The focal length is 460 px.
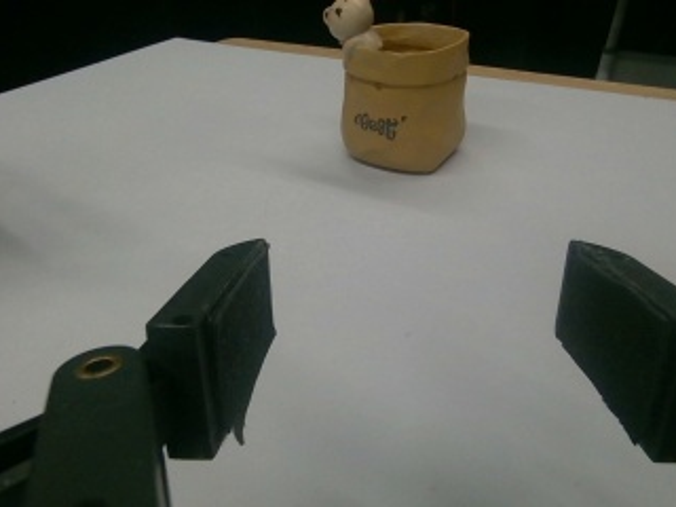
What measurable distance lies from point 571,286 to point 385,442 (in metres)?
0.094

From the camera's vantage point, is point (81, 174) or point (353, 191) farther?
point (81, 174)

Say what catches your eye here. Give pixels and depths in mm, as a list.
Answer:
- pot [404, 96]: 266 mm

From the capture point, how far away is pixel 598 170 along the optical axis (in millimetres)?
280

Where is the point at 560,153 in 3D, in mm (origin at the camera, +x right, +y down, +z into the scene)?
(153, -69, 304)

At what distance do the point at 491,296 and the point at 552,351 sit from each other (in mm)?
37

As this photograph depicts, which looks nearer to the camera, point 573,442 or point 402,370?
point 573,442

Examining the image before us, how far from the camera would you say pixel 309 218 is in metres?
0.273

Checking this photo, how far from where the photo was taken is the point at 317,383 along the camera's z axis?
7.10 inches

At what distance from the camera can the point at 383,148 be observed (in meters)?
0.292

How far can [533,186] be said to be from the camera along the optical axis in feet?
0.898

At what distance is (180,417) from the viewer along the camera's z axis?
7.2 cm

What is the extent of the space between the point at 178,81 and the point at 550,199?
41.6 centimetres

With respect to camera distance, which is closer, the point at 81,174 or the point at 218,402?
the point at 218,402

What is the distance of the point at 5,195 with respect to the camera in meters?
0.337

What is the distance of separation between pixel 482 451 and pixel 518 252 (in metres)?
0.111

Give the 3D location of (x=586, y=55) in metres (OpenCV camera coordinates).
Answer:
(0.818, -0.651, 1.441)

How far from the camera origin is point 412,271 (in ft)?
0.738
